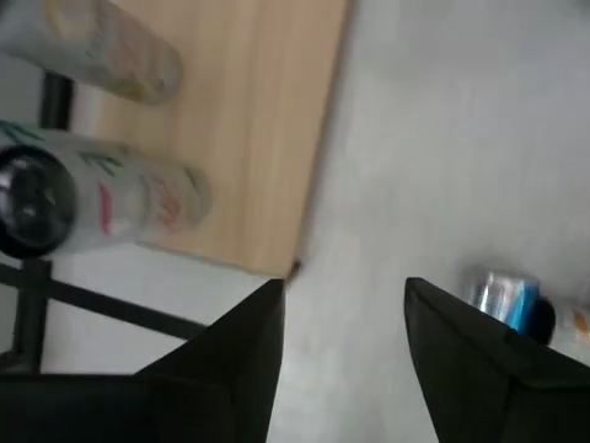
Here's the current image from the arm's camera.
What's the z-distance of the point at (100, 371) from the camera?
41.9 cm.

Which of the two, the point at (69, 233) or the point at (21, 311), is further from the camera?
The point at (21, 311) is further.

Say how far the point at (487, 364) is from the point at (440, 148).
They're about 30.3 cm apart.

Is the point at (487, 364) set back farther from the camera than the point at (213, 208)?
No

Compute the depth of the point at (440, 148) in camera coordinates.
Maybe 33.8 cm.

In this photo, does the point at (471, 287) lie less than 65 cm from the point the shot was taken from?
Yes

